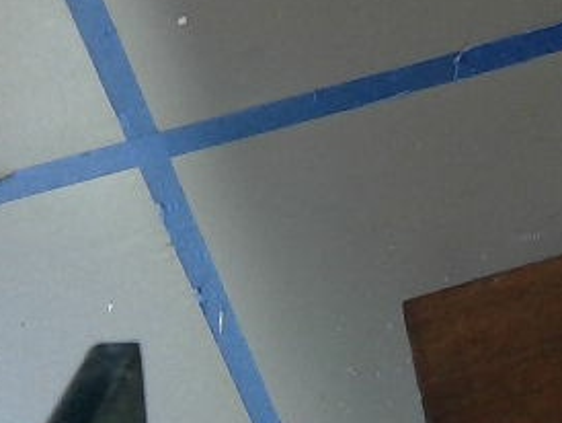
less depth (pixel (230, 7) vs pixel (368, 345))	Pixel (230, 7).
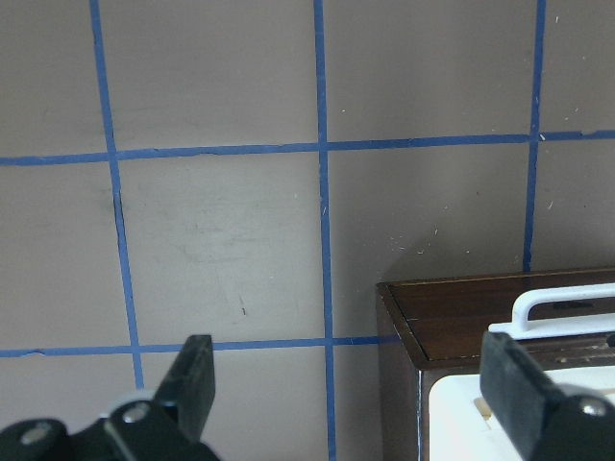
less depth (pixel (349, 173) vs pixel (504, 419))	Pixel (504, 419).
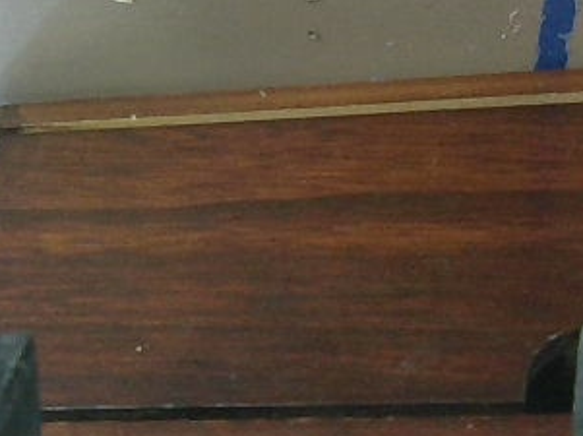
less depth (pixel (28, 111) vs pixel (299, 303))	Pixel (299, 303).
